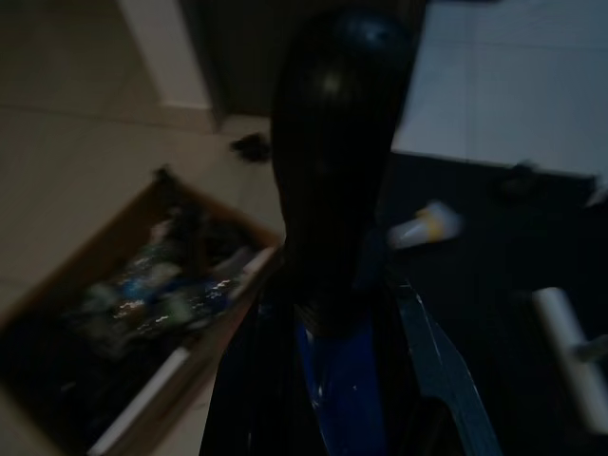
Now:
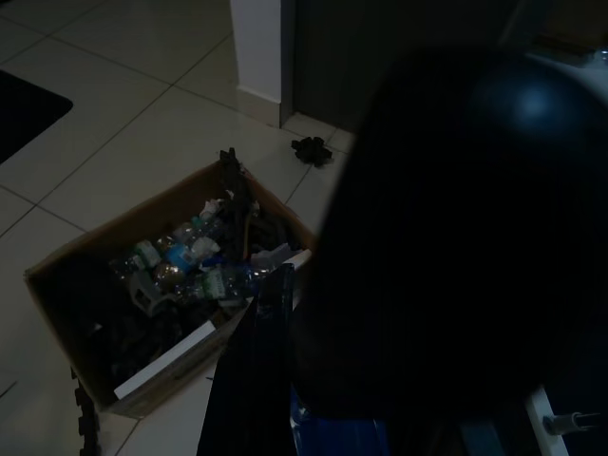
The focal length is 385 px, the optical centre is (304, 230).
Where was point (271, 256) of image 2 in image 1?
[230, 264]
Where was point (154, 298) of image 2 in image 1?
[119, 339]
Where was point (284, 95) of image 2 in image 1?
[214, 100]
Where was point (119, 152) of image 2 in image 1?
[56, 200]
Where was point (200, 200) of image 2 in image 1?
[145, 227]
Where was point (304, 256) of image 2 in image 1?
[264, 255]
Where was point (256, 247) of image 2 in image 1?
[216, 258]
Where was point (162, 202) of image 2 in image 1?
[105, 238]
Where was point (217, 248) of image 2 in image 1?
[175, 270]
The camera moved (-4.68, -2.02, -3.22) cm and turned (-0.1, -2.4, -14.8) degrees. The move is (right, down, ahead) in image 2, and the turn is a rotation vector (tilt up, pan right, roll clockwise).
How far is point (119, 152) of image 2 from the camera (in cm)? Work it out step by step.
In image 1: (56, 200)
Lens distortion: small
Without the rotation = (56, 200) rotated by (0.1, 2.4, 14.8) degrees = (93, 141)
Parallax in x = 93 - 119 = -26 px
Pixels from centre = 93 - 304 = -211 px
Depth = (focal length * move right - pixels from centre * move ahead) / parallax = (385 * (-4.68) - (-211) * (-3.22)) / (-26) = (-1801.8 - 679.42) / (-26) = -2481.22 / (-26) = 95.4 cm
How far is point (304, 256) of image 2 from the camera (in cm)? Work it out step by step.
In image 1: (264, 255)
Lens distortion: small
Without the rotation = (264, 255) rotated by (0.1, 2.4, 14.8) degrees = (275, 245)
Parallax in x = 275 - 304 = -29 px
Pixels from centre = 275 - 304 = -29 px
Depth = (focal length * move right - pixels from centre * move ahead) / parallax = (385 * (-4.68) - (-29) * (-3.22)) / (-29) = (-1801.8 - 93.38) / (-29) = -1895.18 / (-29) = 65.4 cm
